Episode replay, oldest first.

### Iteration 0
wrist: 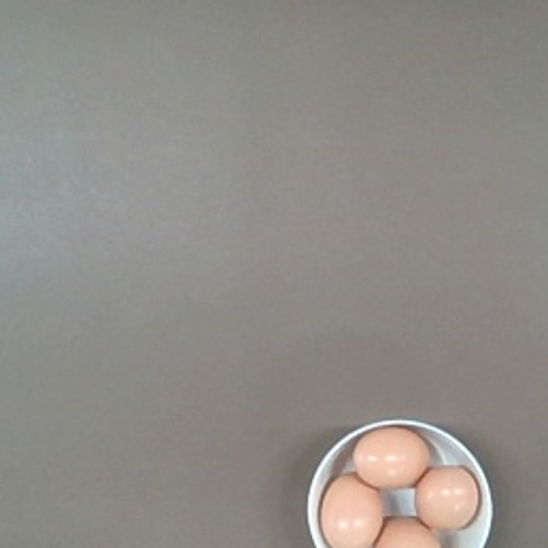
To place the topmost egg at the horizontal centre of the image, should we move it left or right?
Left

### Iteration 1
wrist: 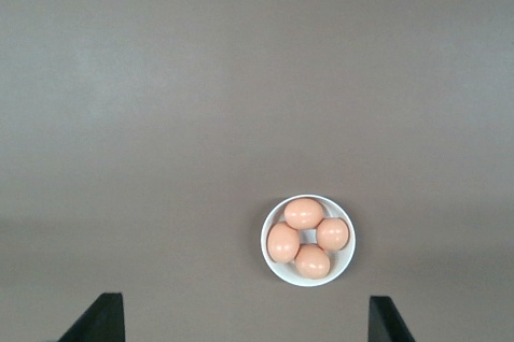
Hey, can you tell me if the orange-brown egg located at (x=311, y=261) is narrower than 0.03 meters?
No
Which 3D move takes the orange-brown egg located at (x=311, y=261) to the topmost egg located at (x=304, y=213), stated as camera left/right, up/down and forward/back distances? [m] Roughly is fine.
Left 0.01 meters / up 0.06 meters / back 0.00 meters
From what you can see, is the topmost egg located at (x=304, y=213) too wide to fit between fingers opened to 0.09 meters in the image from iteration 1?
No
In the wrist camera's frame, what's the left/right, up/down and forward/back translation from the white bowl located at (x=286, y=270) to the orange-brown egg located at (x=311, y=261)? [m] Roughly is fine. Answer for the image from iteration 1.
Right 0.03 meters / up 0.02 meters / back 0.02 meters
